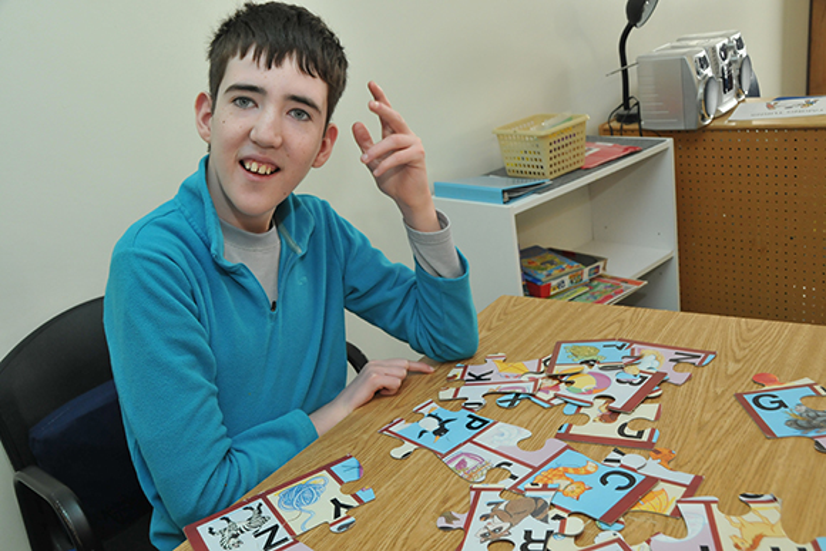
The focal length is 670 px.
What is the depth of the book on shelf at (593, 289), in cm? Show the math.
Edges: (551, 297), (647, 282)
True span ≈ 32.2 cm
Span in pixels = √((647 − 551)² + (297 − 282)²) = 97 px
Depth = focal length × true span / span in pixels = 670 × 32.2 / 97 = 222.4 cm
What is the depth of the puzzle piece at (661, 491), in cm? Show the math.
Edges: (602, 461), (699, 484)
True span ≈ 12.0 cm
Span in pixels = √((699 − 602)² + (484 − 461)²) = 100 px
Depth = focal length × true span / span in pixels = 670 × 12.0 / 100 = 80.4 cm
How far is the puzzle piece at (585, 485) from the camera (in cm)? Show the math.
Edges: (515, 485), (656, 479)
True span ≈ 17.3 cm
Span in pixels = √((656 − 515)² + (485 − 479)²) = 141 px
Depth = focal length × true span / span in pixels = 670 × 17.3 / 141 = 82.2 cm
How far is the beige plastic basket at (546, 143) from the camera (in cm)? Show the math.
Edges: (493, 131), (586, 131)
True span ≈ 29.3 cm
Span in pixels = 586 − 493 = 93 px
Depth = focal length × true span / span in pixels = 670 × 29.3 / 93 = 211.1 cm
